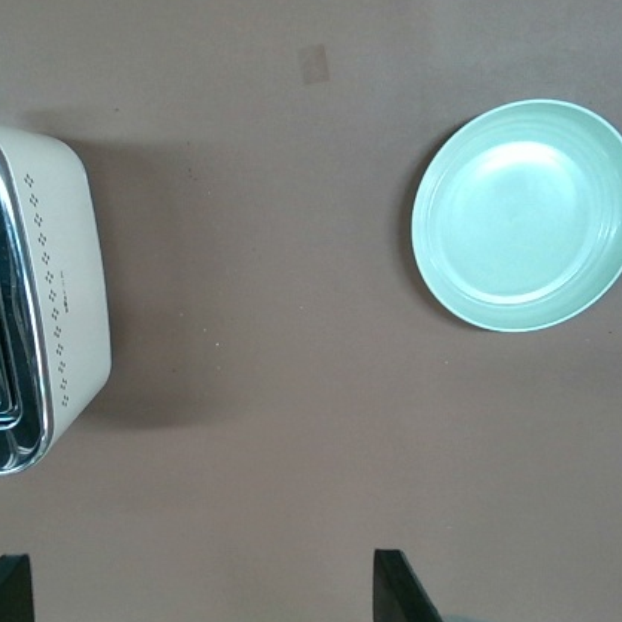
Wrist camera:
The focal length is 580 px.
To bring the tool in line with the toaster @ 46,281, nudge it left.
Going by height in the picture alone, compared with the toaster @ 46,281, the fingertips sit lower.
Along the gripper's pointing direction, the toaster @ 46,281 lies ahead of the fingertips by 24.6 centimetres.
